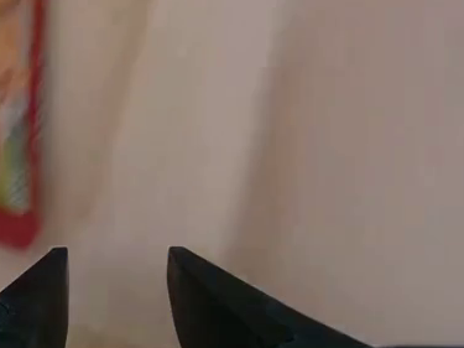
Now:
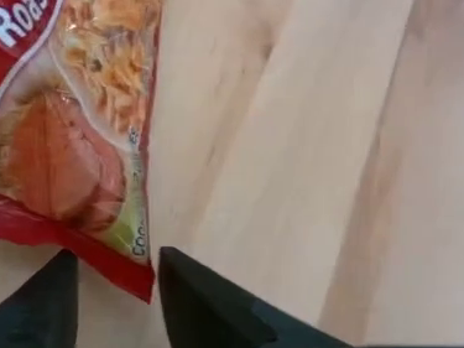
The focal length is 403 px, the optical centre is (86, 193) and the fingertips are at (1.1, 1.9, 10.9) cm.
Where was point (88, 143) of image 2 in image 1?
out of view
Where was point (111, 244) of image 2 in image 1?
out of view
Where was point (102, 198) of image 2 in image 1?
out of view
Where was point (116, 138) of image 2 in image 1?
out of view
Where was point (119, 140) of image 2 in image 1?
out of view
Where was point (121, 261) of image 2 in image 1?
[7, 220]
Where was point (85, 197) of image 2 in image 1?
out of view
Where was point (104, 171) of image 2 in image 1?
out of view
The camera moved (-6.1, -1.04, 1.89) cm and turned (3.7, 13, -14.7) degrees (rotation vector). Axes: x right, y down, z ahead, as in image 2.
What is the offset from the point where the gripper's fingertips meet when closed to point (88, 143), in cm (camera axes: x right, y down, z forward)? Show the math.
In image 1: out of view, so can't triangulate
Estimated depth ≈ 9.2 cm
Right of the camera = (x - centre x) * depth / focal length = (88 - 86) * 9.2 / 403 = 0.0 cm
Down from the camera = (y - centre y) * depth / focal length = (143 - 193) * 9.2 / 403 = -1.1 cm
From the fingertips = (right, down, depth) - fingertips = (0.0, -1.1, 9.2) - (1.1, 1.9, 10.9) = (-1.1, -3.0, -1.7) cm
Would the fingertips close on that exact spot? no
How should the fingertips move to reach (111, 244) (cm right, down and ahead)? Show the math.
In image 1: out of view, so can't triangulate
Estimated depth ≈ 9.5 cm
Right of the camera = (x - centre x) * depth / focal length = (111 - 86) * 9.5 / 403 = 0.6 cm
Down from the camera = (y - centre y) * depth / focal length = (244 - 193) * 9.5 / 403 = 1.2 cm
From the fingertips = (right, down, depth) - fingertips = (0.6, 1.2, 9.5) - (1.1, 1.9, 10.9) = (-0.5, -0.7, -1.4) cm
Would the fingertips close on that exact spot? maybe
